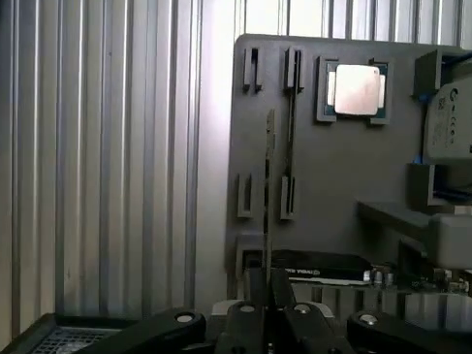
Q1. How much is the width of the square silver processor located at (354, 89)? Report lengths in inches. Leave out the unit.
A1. 2

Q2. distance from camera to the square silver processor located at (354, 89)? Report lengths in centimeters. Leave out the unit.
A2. 33

